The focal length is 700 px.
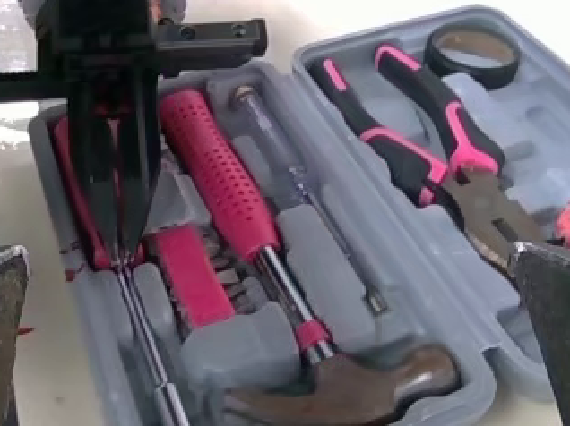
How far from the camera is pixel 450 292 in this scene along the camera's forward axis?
255 mm

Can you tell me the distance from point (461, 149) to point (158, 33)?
134 mm

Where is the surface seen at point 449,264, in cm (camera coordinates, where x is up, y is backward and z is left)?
(-1.9, -26.4, -5.9)

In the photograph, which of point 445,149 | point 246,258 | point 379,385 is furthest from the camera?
point 445,149

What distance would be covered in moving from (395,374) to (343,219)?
7.1 centimetres

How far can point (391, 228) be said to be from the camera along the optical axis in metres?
0.271

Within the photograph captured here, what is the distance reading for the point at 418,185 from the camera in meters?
0.290

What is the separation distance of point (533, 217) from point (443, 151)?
5.0 cm

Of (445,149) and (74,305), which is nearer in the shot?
(74,305)

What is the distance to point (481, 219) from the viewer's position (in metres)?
0.276

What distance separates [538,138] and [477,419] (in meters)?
0.152

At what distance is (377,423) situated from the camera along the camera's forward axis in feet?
0.729

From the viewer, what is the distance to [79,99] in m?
0.255

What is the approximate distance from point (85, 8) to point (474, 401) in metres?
0.184

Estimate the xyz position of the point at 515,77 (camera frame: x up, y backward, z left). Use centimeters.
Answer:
(6.6, -35.9, -11.2)

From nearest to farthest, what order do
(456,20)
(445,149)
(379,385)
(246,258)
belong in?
(379,385), (246,258), (445,149), (456,20)

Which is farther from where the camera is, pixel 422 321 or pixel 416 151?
pixel 416 151

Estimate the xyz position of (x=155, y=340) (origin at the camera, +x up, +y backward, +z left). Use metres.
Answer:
(-0.045, -0.243, 0.046)

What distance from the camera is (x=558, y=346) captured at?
95 mm

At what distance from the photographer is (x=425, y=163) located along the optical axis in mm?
294

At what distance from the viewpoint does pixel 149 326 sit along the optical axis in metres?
0.246

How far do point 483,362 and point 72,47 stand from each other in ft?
0.579

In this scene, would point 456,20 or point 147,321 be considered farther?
point 456,20
